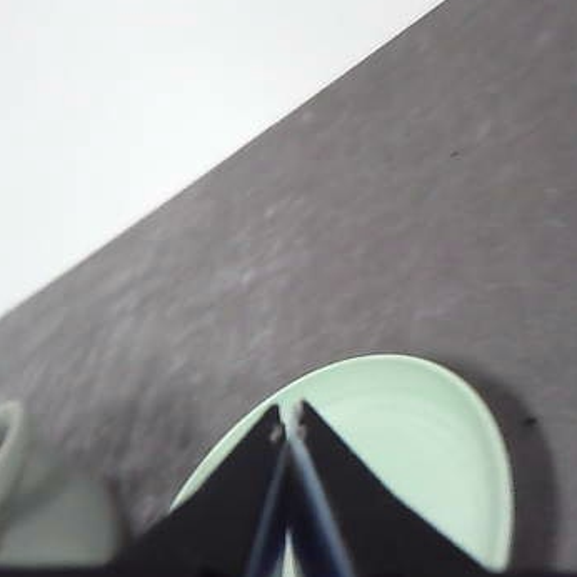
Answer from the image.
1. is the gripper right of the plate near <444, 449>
no
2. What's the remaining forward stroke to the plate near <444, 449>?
6.5 in
